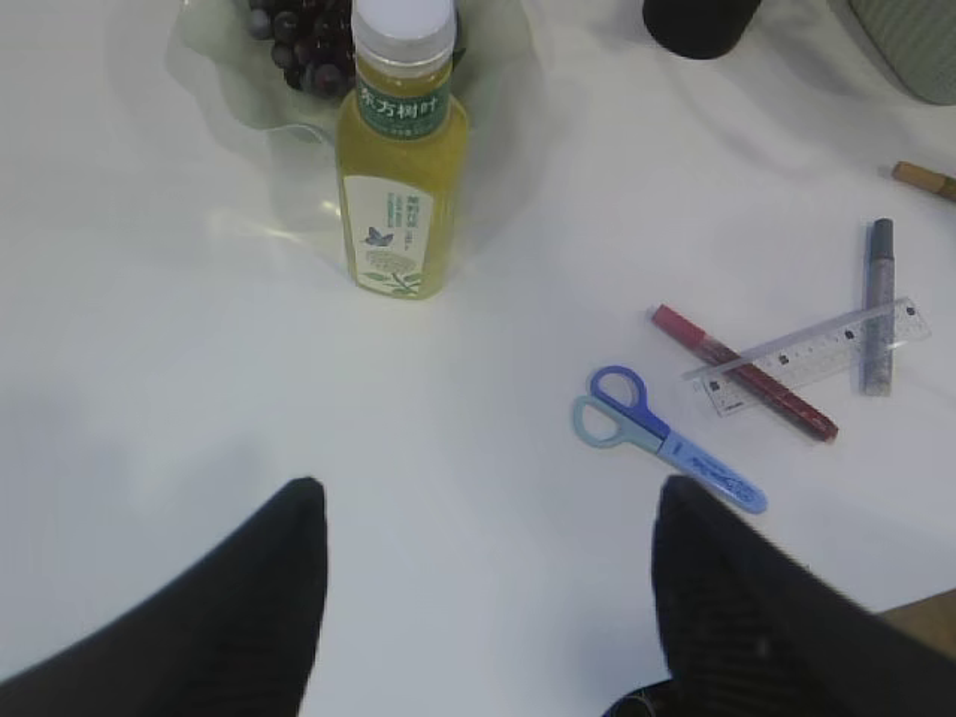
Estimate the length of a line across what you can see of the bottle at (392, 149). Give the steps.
Physical size: about 6.0 cm
Edge pixels: (336, 149), (465, 149)
Size in the image = 465 - 336 = 129 px
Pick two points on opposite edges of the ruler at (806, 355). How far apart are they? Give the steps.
Physical size: about 3.2 cm
Edge pixels: (798, 332), (816, 379)
Size in the image = sqrt((816 - 798)^2 + (379 - 332)^2) = 50 px
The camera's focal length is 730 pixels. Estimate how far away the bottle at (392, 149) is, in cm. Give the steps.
Depth = focal length * physical size / size in the image = 730 * 6.0 / 129 = 34.0 cm
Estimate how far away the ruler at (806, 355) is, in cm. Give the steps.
Depth = focal length * physical size / size in the image = 730 * 3.2 / 50 = 46.7 cm
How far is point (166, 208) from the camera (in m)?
0.463
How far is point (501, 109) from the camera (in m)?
0.522
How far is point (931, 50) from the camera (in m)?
0.535
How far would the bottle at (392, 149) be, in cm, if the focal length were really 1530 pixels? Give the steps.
Depth = focal length * physical size / size in the image = 1530 * 6.0 / 129 = 71.2 cm
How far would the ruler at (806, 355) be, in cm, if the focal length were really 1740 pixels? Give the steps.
Depth = focal length * physical size / size in the image = 1740 * 3.2 / 50 = 111.4 cm
